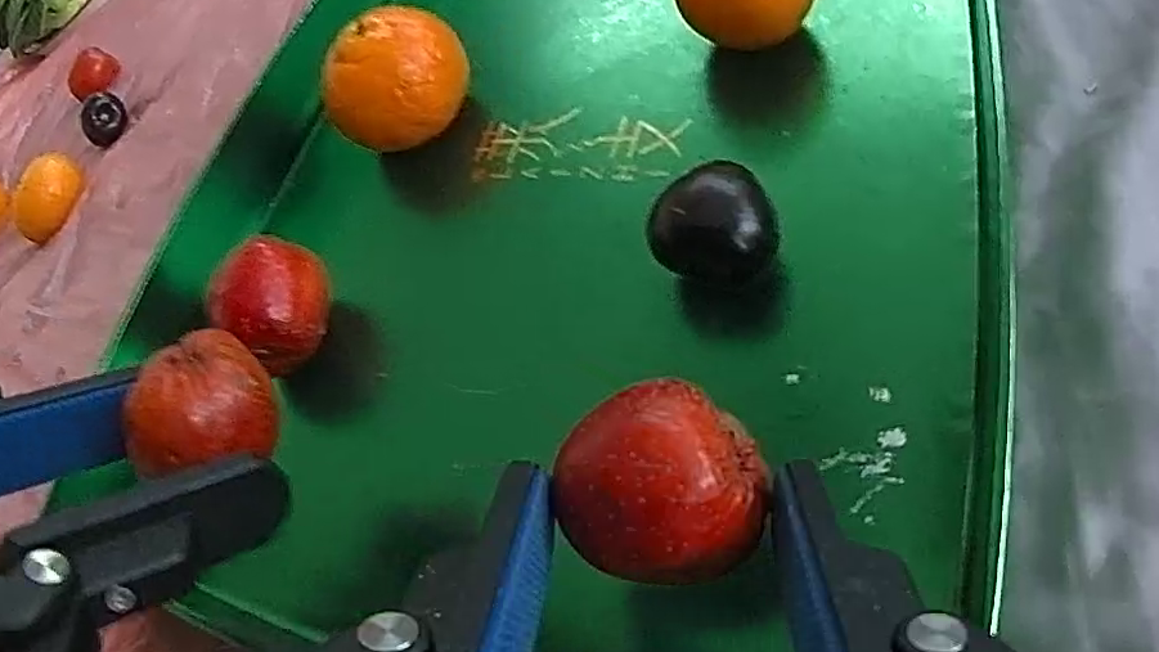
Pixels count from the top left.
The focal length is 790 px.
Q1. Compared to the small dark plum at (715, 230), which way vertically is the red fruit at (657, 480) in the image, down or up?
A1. Down

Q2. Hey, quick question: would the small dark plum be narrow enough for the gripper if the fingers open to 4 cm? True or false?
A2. True

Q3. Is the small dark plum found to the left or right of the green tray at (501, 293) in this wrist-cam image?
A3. Right

